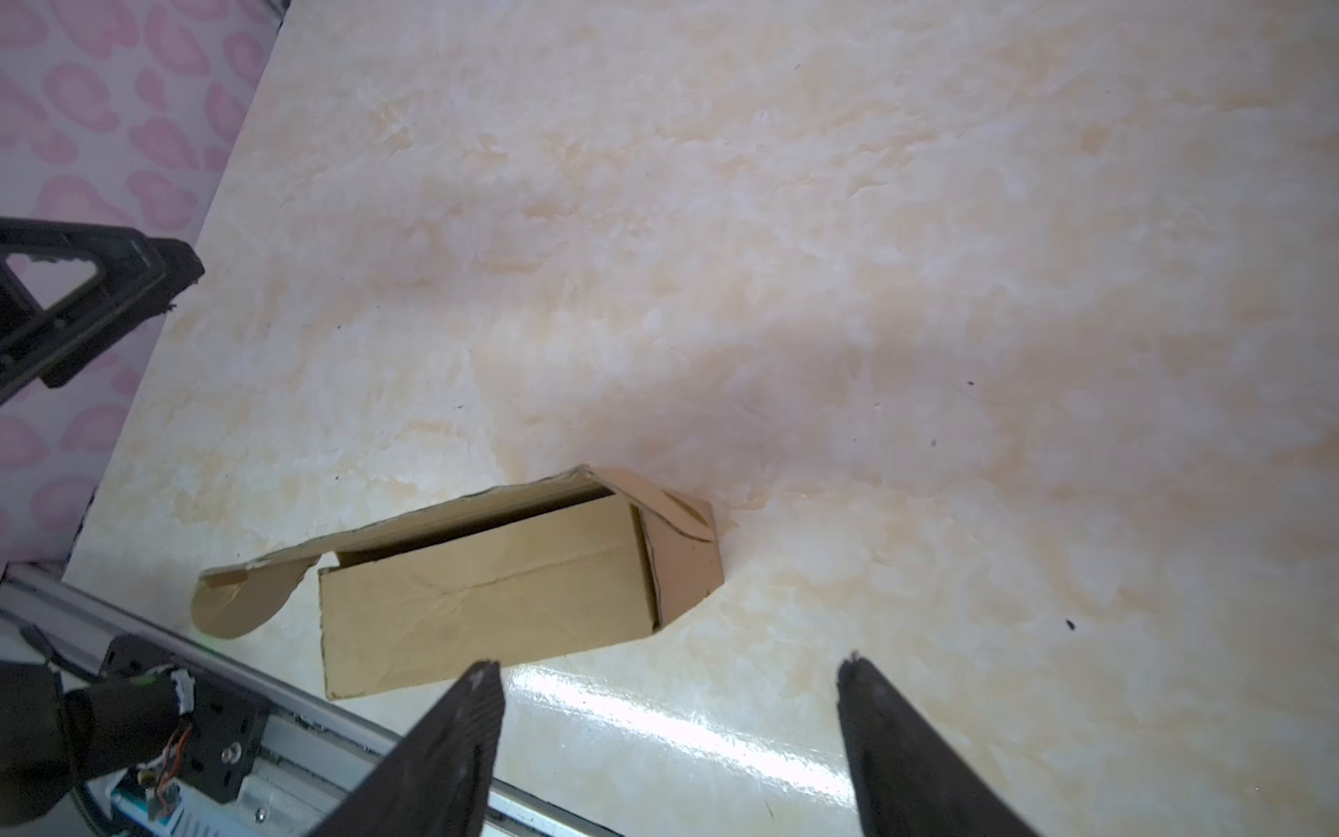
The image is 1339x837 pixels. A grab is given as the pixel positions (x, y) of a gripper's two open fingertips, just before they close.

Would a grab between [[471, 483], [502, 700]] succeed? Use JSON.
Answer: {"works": true}

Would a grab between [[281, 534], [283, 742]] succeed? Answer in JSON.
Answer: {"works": false, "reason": "off_balance"}

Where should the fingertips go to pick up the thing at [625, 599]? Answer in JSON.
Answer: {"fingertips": [[467, 485], [498, 697]]}

